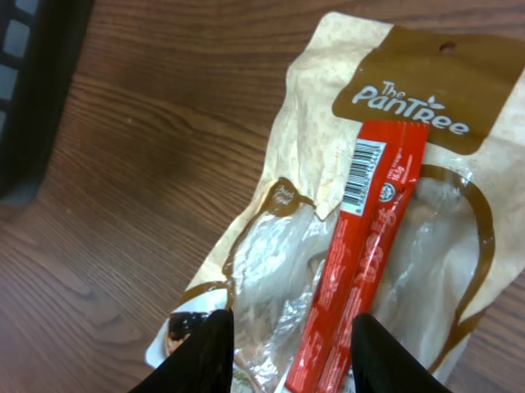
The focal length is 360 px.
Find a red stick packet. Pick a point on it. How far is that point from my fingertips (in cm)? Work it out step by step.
Where the fingertips would meet: at (295, 329), depth ≈ 9.5 cm
Red stick packet: at (389, 142), depth ≈ 14.9 cm
Ahead = object depth - fingertip depth = 14.9 - 9.5 = 5.4 cm
Right of the fingertips ≈ 3.9 cm
Down from the fingertips ≈ -5.8 cm
Total distance = √(ahead² + right² + down²) = √(5.4² + 3.9² + (-5.8)²) = 8.8 cm
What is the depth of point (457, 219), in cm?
14.4
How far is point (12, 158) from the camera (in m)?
0.308
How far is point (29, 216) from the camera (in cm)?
34.3
